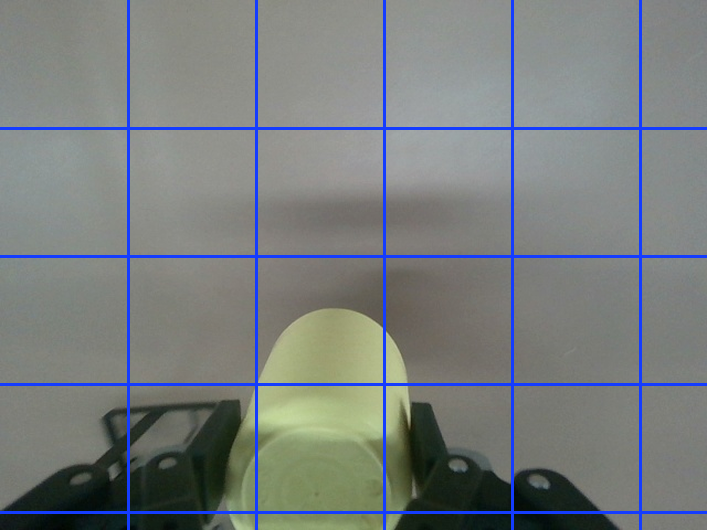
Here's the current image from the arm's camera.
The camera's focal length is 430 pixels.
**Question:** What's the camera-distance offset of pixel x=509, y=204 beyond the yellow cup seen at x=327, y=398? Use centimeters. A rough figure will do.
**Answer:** Pixel x=509, y=204 sits 23 centimeters further back.

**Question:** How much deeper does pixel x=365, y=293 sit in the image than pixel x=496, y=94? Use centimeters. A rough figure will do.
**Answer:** Around 5 centimeters deeper.

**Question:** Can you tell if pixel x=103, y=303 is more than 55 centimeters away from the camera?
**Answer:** no

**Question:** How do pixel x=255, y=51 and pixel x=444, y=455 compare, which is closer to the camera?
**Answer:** Should be pixel x=444, y=455.

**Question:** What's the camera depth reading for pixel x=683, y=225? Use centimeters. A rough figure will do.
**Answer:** Close to 34 centimeters.

